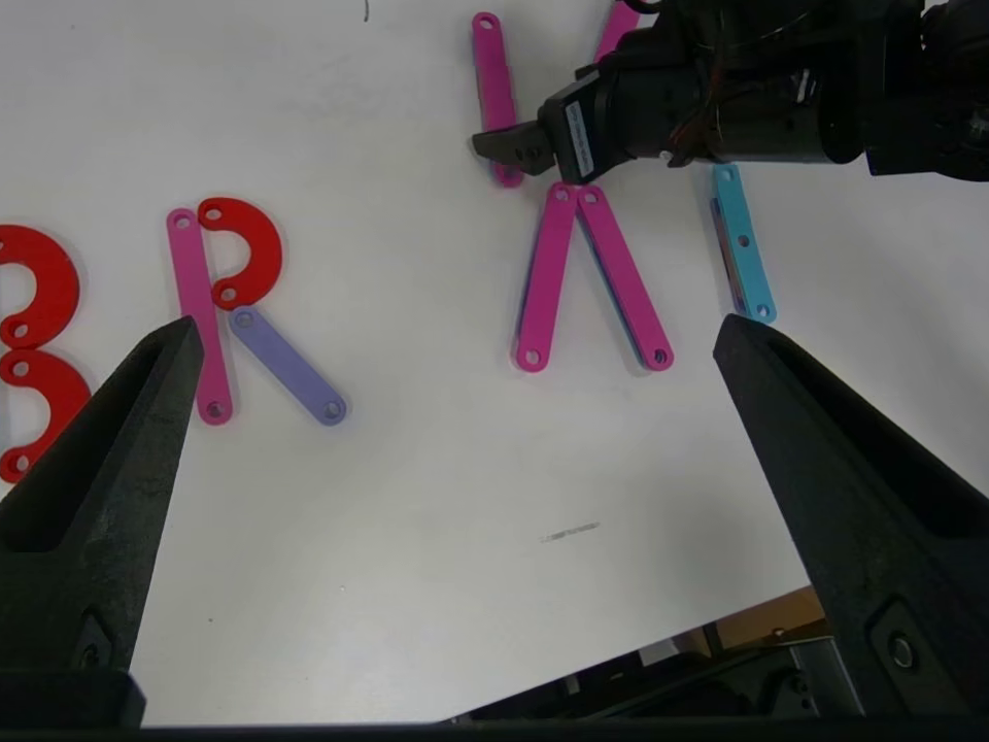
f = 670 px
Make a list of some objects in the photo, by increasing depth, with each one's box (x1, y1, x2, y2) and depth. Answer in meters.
1. pink plastic strip: [167, 208, 233, 426], 0.371 m
2. blue plastic strip: [230, 307, 348, 426], 0.379 m
3. red curved plastic piece: [198, 198, 282, 311], 0.389 m
4. pink plastic strip: [514, 182, 577, 373], 0.418 m
5. pink plastic strip: [577, 185, 674, 371], 0.428 m
6. blue plastic strip: [712, 164, 777, 325], 0.446 m
7. pink plastic strip: [472, 12, 522, 188], 0.447 m

